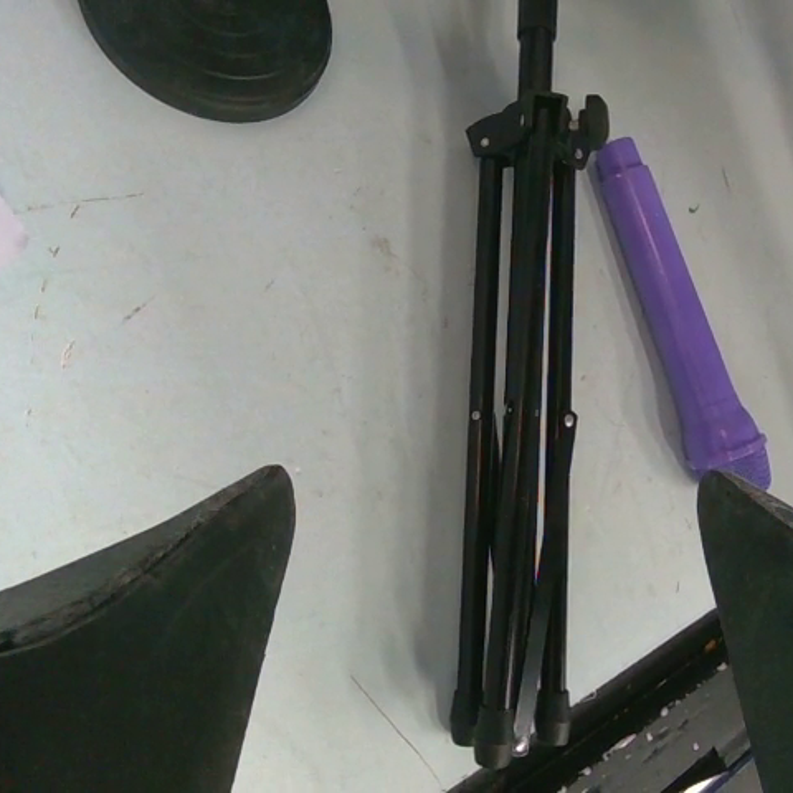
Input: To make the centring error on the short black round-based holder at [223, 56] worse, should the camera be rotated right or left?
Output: right
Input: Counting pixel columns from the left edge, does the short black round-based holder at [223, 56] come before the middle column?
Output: yes
